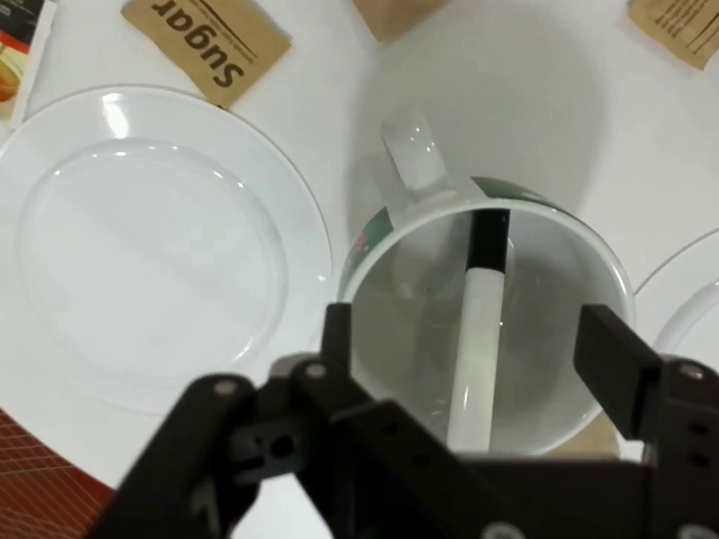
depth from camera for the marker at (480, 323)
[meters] about 0.244 m
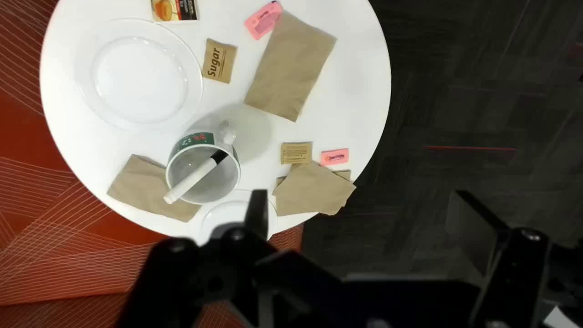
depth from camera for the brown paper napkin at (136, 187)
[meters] about 0.639 m
